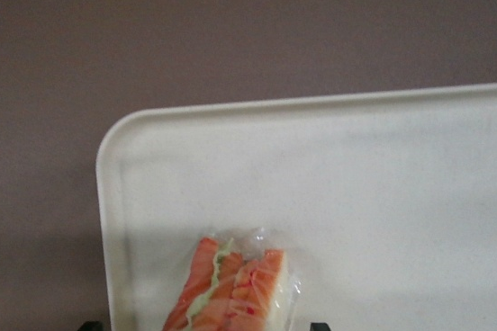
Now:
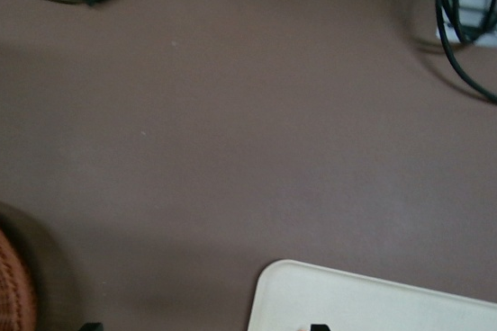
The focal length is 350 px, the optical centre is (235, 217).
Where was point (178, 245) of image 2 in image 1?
out of view
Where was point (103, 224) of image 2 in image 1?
out of view
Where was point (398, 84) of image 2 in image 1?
out of view
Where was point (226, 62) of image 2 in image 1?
out of view
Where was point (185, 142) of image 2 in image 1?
out of view
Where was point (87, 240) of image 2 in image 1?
out of view
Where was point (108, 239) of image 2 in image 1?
out of view
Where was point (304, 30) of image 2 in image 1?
out of view
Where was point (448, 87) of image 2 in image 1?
out of view
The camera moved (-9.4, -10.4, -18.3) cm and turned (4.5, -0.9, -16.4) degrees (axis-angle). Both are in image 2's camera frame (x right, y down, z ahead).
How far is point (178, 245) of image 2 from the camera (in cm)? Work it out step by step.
Same point in image 1: out of view, so can't triangulate
Depth by eye ≈ 40.8 cm
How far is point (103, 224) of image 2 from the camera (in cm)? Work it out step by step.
Same point in image 1: out of view, so can't triangulate
Depth by eye ≈ 41.4 cm
